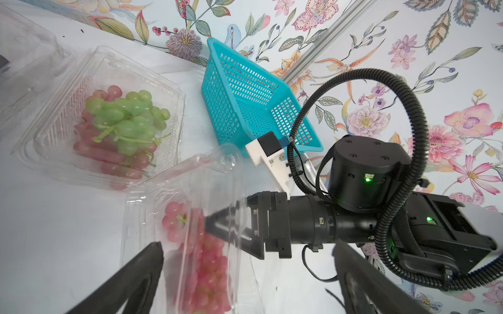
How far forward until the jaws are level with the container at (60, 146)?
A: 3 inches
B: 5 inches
B

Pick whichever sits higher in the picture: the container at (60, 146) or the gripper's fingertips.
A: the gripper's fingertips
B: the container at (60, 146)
B

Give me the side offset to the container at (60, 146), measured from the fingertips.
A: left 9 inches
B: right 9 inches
A

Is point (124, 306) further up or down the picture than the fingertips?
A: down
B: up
A

